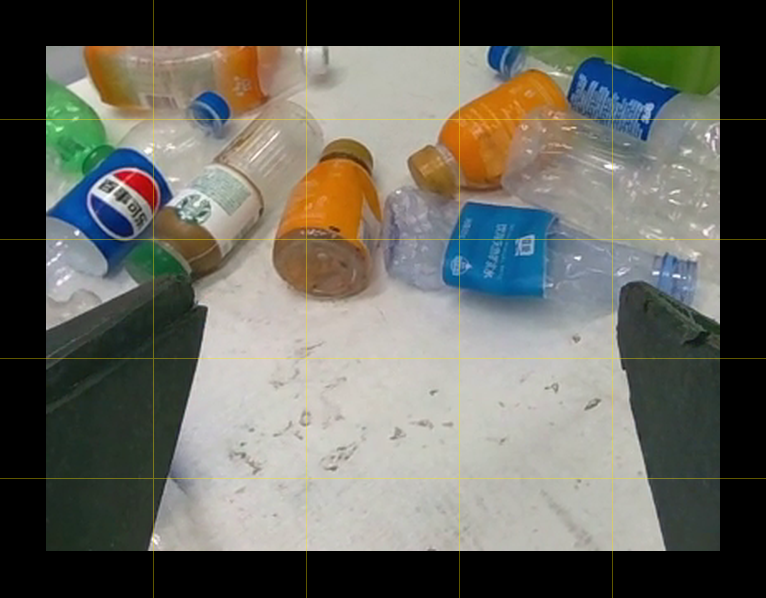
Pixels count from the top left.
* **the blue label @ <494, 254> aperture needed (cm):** 6.2
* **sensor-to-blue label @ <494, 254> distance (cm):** 44.6
